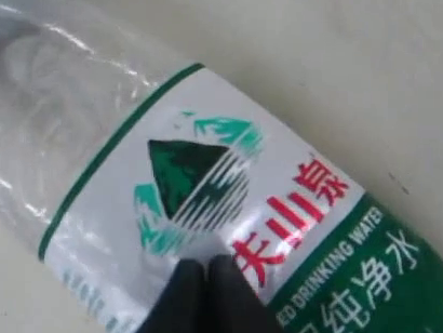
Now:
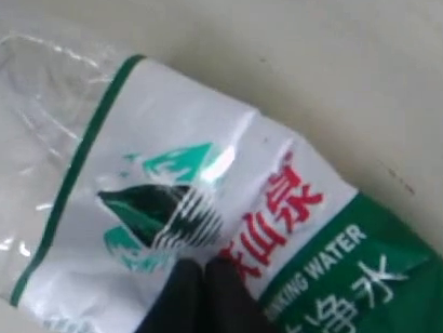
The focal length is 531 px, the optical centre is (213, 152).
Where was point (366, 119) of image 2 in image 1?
[376, 132]
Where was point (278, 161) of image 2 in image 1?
[308, 157]
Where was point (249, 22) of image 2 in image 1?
[292, 55]
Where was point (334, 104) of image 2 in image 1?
[352, 120]
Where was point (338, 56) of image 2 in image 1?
[358, 83]
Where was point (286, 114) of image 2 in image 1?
[314, 127]
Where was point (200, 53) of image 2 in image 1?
[251, 78]
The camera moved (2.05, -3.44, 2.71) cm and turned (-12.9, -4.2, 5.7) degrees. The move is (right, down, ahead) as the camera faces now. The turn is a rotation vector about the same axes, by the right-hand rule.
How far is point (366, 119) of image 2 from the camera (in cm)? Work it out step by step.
Same point in image 1: (376, 132)
Lens distortion: small
With the camera's turn undone = (376, 132) rotated by (12.9, 4.2, -5.7) degrees = (418, -12)
Parallax in y = -12 - 119 = -131 px
Pixels from centre = -12 - 152 = -164 px
Depth = (focal length * move down - pixels from centre * move ahead) / parallax = (531 * (-3.44) - (-164) * 2.71) / (-131) = (-1826.64 - (-444.44)) / (-131) = -1382.2 / (-131) = 10.6 cm
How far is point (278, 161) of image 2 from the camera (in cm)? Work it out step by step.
Same point in image 1: (308, 157)
Lens distortion: small
With the camera's turn undone = (308, 157) rotated by (12.9, 4.2, -5.7) degrees = (346, 23)
Parallax in y = 23 - 161 = -138 px
Pixels from centre = 23 - 152 = -129 px
Depth = (focal length * move down - pixels from centre * move ahead) / parallax = (531 * (-3.44) - (-129) * 2.71) / (-138) = (-1826.64 - (-349.59)) / (-138) = -1477.05 / (-138) = 10.7 cm
